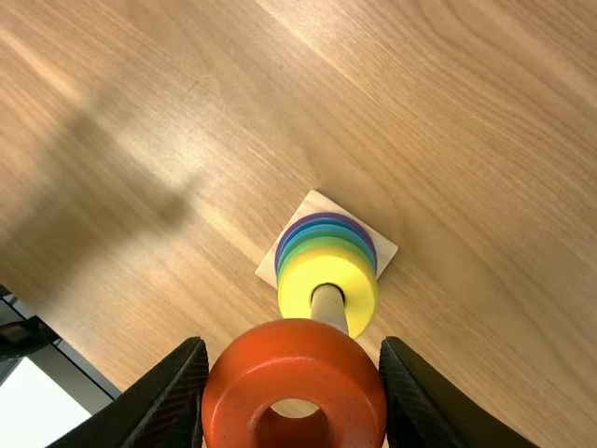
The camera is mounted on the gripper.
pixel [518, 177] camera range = 29.3 centimetres.
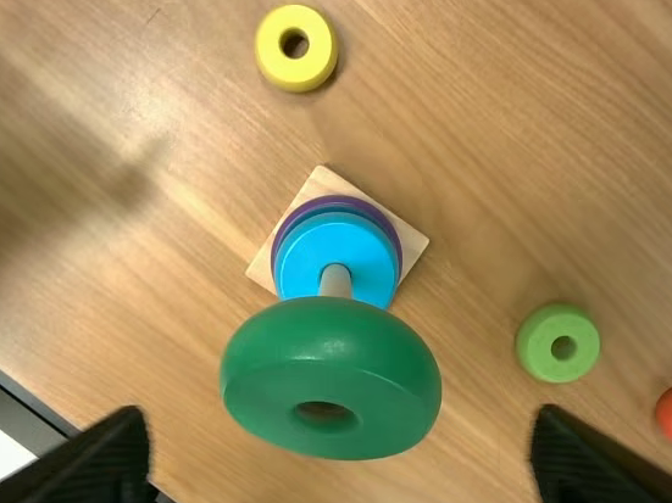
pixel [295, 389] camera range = 11.3 centimetres.
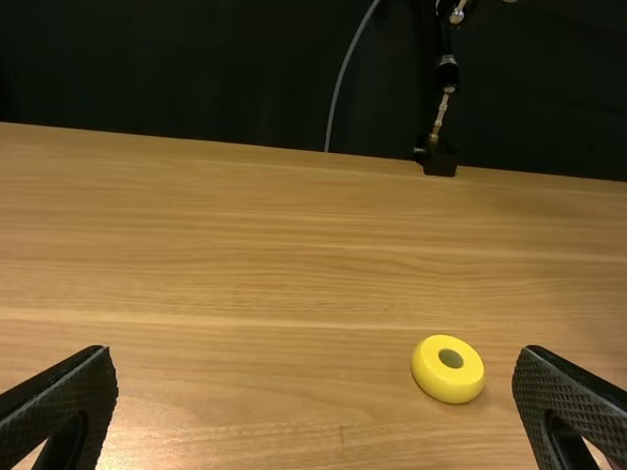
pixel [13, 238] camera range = 35.0 centimetres.
